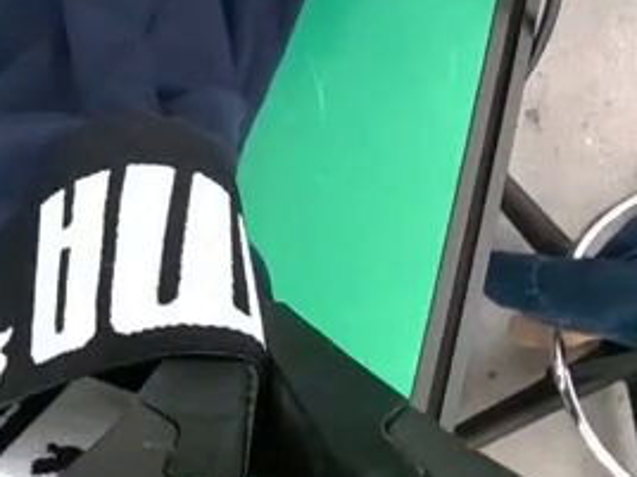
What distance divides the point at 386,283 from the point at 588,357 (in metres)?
0.939

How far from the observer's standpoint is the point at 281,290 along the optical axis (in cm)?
29.0

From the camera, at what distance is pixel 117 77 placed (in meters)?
0.252

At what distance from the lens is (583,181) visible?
4.624 feet

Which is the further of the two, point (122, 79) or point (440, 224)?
point (440, 224)

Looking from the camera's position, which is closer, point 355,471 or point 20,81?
point 355,471

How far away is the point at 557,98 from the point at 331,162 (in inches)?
47.06

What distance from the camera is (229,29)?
283 millimetres

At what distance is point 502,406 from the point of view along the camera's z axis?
1.186m

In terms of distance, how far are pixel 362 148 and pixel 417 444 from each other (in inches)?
9.77

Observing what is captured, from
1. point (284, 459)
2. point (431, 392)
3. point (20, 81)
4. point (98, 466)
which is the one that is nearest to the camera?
point (98, 466)

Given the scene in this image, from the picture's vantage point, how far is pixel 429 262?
1.034 ft

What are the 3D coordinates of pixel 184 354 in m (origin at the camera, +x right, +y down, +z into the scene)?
(-0.015, 0.013, 0.084)

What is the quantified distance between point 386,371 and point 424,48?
0.131 metres

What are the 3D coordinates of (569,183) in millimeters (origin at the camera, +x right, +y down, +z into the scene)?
(405, -93, 1397)

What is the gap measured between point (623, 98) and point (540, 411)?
2.004 feet

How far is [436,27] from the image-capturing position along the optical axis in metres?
0.332

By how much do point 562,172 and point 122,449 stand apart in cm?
140.1

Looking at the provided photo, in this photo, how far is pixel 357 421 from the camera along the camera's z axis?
0.237 feet

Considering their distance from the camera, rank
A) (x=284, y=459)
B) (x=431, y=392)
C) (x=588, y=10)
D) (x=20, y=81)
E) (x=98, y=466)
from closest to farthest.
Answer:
(x=98, y=466) < (x=284, y=459) < (x=20, y=81) < (x=431, y=392) < (x=588, y=10)

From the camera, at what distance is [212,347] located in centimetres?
8.6

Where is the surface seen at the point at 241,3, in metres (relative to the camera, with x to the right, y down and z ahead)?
(-0.029, -0.088, 0.284)
